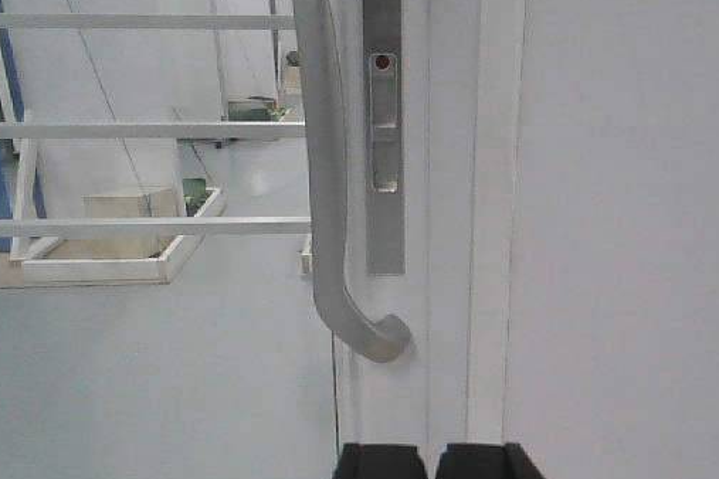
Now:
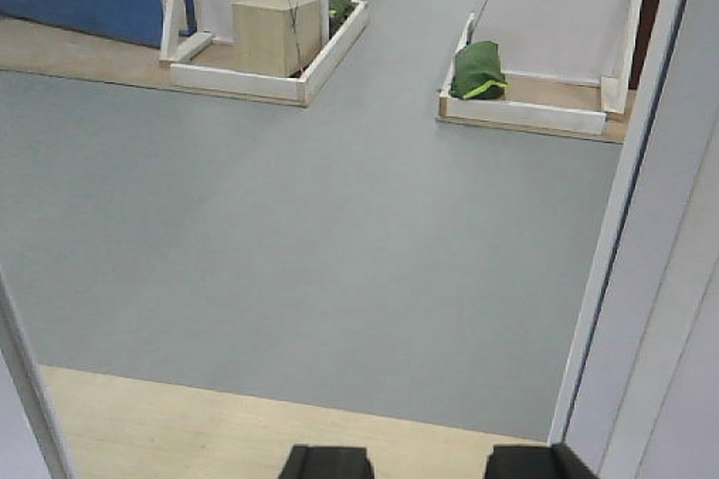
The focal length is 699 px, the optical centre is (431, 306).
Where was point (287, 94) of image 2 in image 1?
[147, 274]
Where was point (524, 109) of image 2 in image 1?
hidden
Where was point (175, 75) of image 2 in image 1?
[27, 272]
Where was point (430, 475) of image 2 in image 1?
out of view
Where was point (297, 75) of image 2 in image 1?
[156, 255]
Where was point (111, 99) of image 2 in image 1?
out of view
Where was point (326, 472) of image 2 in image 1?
on the gripper
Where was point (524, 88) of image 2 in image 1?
hidden
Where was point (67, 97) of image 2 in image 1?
out of view
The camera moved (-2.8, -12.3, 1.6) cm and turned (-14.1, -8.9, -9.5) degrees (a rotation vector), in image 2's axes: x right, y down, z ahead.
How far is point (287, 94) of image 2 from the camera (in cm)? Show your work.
In image 1: (147, 274)
Lens distortion: small
Without the rotation = (147, 274) rotated by (14.1, 8.9, 9.5) degrees = (280, 64)
Disparity in y = 64 - 94 = -30 px
Pixels from centre = 64 - 306 = -242 px
Depth = (focal length * move down - pixels from centre * move ahead) / disparity = (699 * (-12.3) - (-242) * 1.6) / (-30) = (-8597.7 - (-387.2)) / (-30) = -8210.5 / (-30) = 273.7 cm
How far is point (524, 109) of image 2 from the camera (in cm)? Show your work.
In image 1: hidden, so can't triangulate
Depth by eye ≈ 271.2 cm
